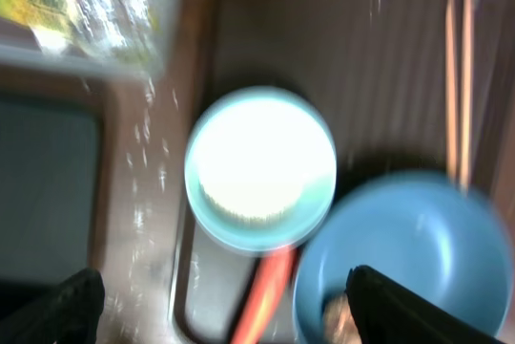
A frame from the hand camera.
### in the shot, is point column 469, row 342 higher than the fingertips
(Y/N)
N.

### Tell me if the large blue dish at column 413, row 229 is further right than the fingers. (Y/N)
Y.

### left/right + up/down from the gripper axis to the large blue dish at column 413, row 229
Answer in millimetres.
Right 187 millimeters, then down 115 millimeters.

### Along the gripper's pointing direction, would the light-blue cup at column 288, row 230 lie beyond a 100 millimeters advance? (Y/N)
Y.

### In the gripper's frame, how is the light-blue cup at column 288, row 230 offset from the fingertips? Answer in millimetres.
Right 52 millimeters, then down 86 millimeters, then forward 142 millimeters.

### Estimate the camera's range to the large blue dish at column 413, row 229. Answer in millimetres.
308 millimeters.

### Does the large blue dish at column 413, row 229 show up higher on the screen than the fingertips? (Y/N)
Y.

